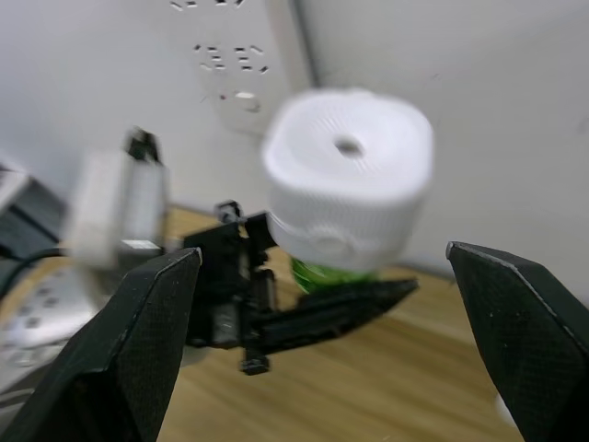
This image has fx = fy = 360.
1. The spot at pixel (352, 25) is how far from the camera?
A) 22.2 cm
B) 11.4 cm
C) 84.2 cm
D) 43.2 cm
A
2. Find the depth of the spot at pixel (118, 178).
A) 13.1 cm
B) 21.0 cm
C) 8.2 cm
A
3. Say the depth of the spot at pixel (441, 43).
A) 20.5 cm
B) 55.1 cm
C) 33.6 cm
A
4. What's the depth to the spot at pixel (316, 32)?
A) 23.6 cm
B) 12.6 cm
A
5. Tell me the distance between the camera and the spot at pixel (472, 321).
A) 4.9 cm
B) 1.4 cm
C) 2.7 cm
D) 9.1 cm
D
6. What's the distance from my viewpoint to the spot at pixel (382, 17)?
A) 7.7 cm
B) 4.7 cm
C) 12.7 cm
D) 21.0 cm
D
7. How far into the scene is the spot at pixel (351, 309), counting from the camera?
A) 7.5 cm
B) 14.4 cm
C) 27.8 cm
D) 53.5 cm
B
